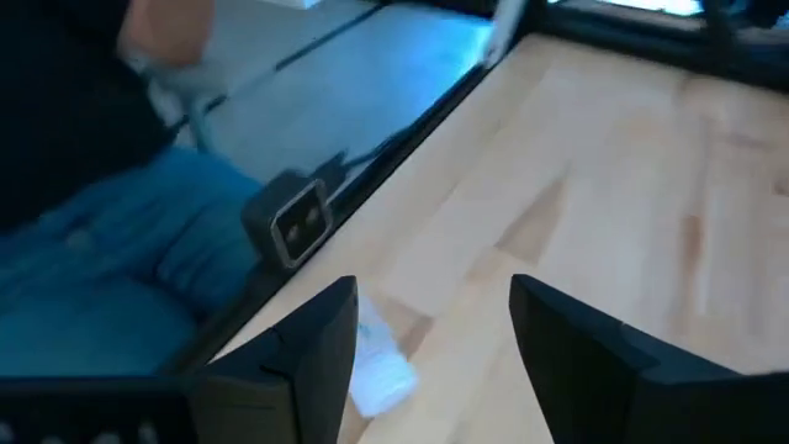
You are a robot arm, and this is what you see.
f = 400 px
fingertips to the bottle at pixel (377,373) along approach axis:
2.4 inches
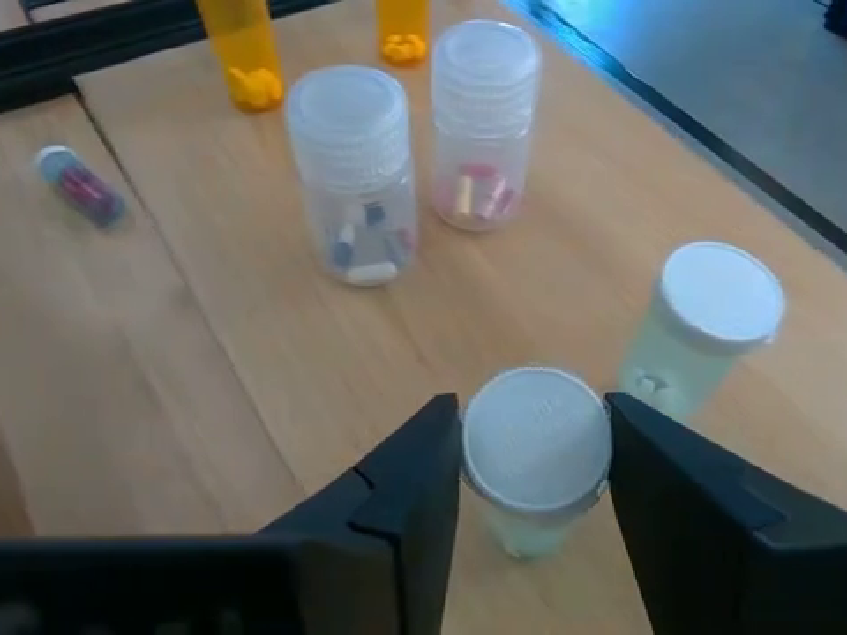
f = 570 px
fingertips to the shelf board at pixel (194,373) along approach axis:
7.8 inches
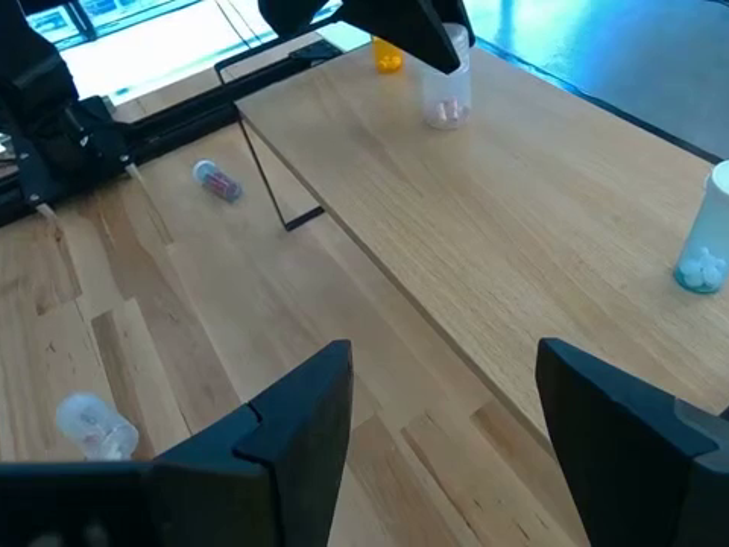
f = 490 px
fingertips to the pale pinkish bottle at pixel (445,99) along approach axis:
10.2 inches
